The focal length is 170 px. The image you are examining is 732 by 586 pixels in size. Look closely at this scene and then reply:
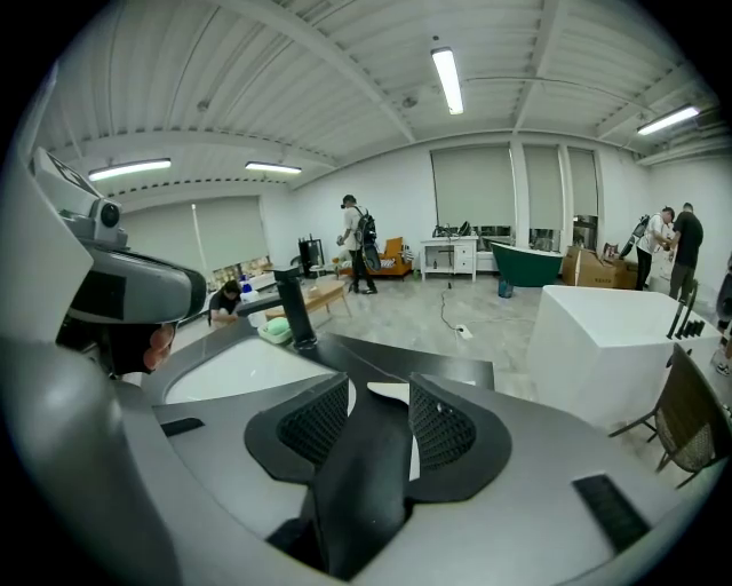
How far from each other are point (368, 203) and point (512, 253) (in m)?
3.017

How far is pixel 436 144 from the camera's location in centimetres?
267.1

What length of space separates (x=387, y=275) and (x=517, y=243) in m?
2.692

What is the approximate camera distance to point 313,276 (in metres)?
4.388

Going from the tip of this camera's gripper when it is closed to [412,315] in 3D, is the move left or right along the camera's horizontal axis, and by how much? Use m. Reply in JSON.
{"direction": "right", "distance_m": 0.467}

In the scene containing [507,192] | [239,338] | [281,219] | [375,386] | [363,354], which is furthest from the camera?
[281,219]

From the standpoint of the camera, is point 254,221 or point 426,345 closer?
point 426,345

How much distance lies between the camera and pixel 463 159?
104.10 inches

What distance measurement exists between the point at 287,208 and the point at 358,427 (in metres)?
5.507

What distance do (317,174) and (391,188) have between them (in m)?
2.029

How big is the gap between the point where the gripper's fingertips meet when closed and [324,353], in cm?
26.6

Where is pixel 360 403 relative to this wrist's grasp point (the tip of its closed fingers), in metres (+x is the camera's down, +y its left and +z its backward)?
(0.109, 0.011, -0.116)

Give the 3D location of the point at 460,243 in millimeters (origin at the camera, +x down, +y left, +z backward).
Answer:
(-805, -1462, -2676)

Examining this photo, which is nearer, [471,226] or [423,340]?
[423,340]

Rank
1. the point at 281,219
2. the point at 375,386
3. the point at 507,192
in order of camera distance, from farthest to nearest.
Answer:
the point at 281,219, the point at 507,192, the point at 375,386

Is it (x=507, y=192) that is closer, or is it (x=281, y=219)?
(x=507, y=192)

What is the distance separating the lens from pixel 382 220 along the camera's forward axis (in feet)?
12.042

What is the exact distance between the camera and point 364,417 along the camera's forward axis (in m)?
0.201

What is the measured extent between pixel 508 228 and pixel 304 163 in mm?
4594

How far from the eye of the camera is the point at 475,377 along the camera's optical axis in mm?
235

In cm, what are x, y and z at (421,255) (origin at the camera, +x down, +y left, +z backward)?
(-64.1, -87.4, -304.9)

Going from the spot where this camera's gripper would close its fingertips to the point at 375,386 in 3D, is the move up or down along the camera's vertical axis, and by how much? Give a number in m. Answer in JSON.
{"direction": "down", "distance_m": 0.086}

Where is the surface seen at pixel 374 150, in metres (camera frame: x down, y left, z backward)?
(-2.915, -0.021, -3.001)

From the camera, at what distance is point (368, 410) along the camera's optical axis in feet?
0.691

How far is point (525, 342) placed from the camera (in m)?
1.192

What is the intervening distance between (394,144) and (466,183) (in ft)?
5.284

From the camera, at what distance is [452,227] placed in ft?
10.578
